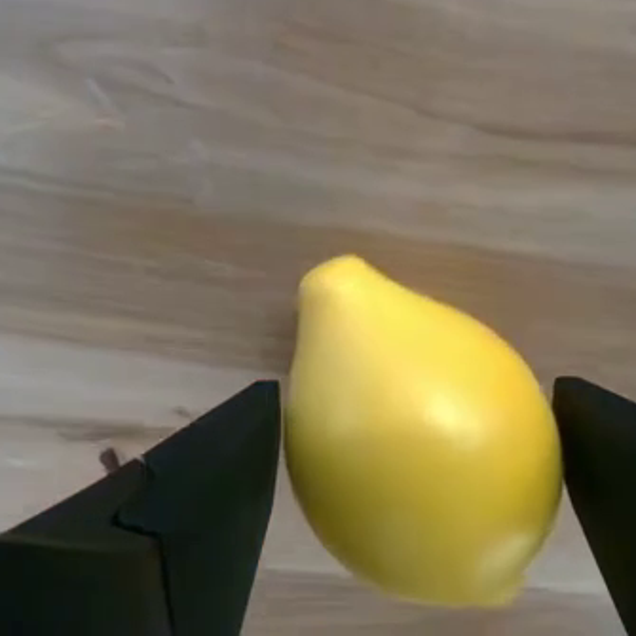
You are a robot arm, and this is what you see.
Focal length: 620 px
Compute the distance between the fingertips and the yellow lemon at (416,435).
About 2.5 cm from the yellow lemon at (416,435).
